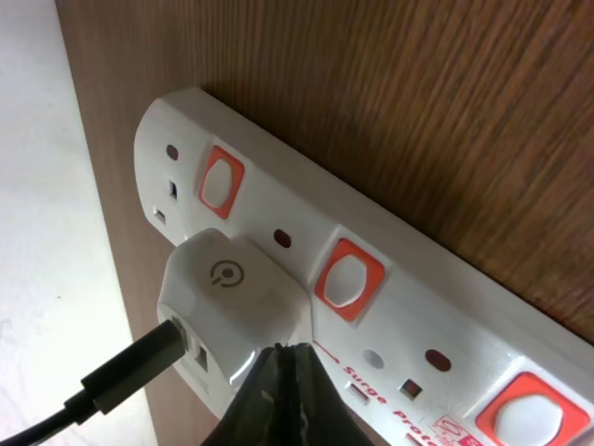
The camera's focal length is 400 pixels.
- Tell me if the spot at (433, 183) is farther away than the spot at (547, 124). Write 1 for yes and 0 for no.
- 1
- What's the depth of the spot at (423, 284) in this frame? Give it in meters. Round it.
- Roughly 0.10 m
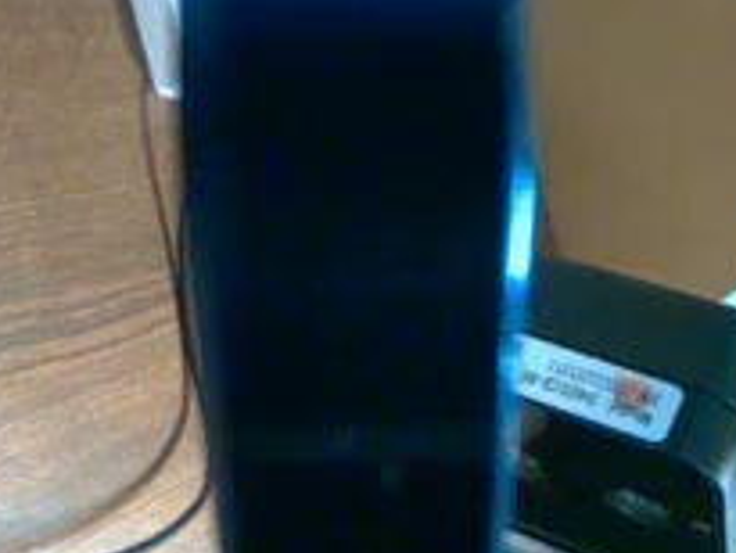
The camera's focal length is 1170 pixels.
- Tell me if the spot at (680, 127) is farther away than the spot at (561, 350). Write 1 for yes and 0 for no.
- 1
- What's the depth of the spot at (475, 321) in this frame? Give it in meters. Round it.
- Roughly 0.05 m
